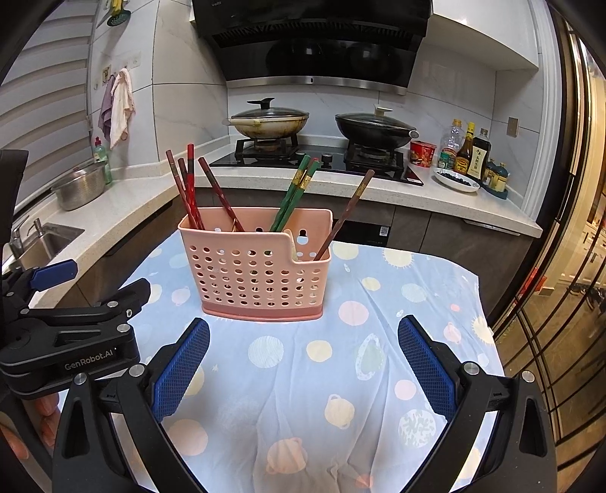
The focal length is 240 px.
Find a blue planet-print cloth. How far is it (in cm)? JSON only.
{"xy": [303, 379], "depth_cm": 25.7}
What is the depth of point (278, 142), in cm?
89.6
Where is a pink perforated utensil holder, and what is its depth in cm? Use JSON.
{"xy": [261, 270], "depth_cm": 27.4}
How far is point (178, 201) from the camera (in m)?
0.68
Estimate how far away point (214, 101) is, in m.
0.92
